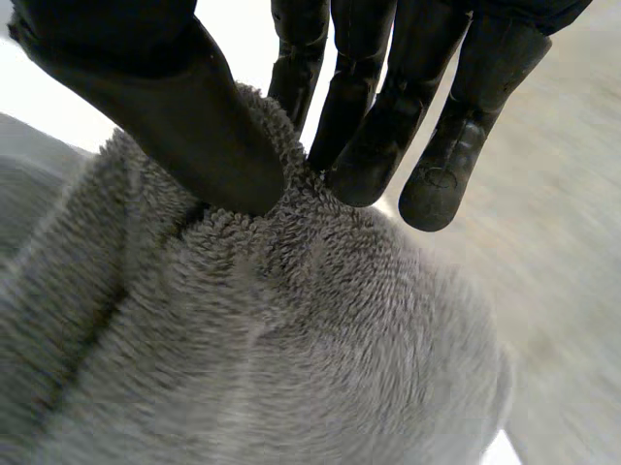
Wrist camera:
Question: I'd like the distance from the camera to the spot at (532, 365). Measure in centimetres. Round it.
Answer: 56 cm

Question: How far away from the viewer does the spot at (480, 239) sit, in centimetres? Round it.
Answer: 66 cm

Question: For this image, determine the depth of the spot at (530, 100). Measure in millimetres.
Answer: 670 mm

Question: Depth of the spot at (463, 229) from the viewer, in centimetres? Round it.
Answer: 68 cm

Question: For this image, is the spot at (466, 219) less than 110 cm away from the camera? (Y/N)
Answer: Y

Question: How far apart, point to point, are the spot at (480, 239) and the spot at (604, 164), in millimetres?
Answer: 208 mm

